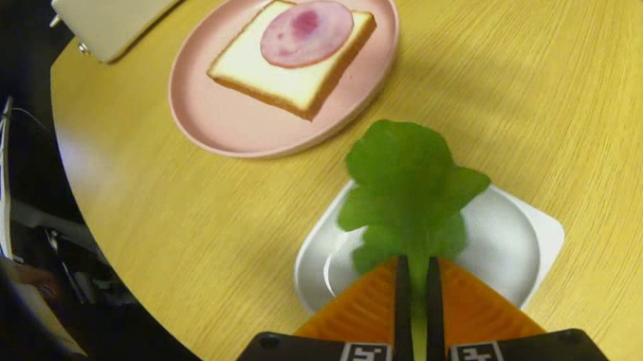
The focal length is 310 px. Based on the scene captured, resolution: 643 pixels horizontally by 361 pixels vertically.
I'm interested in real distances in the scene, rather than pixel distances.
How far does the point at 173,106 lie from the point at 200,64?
6.4cm

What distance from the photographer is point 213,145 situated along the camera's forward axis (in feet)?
0.774

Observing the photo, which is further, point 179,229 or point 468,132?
point 179,229

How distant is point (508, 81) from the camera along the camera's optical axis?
19.7 cm

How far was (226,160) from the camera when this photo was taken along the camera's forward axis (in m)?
0.252

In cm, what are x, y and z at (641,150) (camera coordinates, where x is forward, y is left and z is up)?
(14.7, -24.7, 1.8)

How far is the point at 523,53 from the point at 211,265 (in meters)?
0.328

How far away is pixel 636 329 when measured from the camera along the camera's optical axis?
11.7 cm

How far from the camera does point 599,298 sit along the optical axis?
5.46 inches

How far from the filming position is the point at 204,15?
0.329 meters

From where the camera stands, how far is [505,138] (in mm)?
189

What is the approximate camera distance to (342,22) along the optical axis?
216 mm

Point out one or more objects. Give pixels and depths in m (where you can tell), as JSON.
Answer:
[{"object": "bread slice", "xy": [282, 71], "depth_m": 0.224}, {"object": "leafy greens", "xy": [409, 189]}, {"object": "white tray", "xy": [514, 251], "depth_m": 0.163}, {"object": "desk", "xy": [566, 71], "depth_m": 0.183}]

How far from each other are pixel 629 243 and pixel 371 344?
0.210 meters

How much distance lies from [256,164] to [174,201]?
3.73 inches

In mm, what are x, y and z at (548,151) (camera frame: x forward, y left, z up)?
(176, -158, 20)
